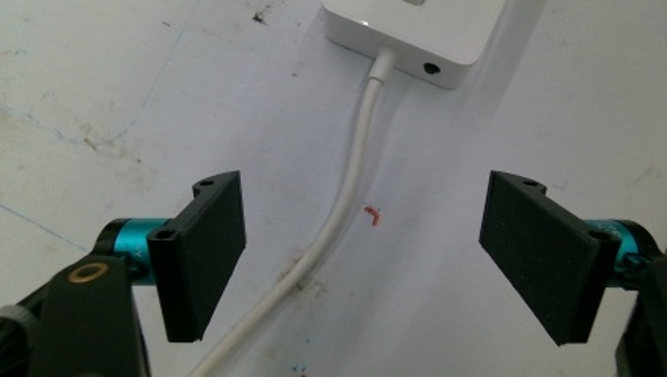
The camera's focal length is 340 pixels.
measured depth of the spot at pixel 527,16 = 19.5 cm.
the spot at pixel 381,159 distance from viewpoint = 19.1 cm.
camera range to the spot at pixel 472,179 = 18.7 cm.
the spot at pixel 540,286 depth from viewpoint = 8.3 cm.
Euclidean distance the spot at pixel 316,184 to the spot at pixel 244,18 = 11.1 cm.
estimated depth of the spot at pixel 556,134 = 18.7 cm.
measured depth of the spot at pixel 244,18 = 20.6 cm.
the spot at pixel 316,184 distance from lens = 19.2 cm.
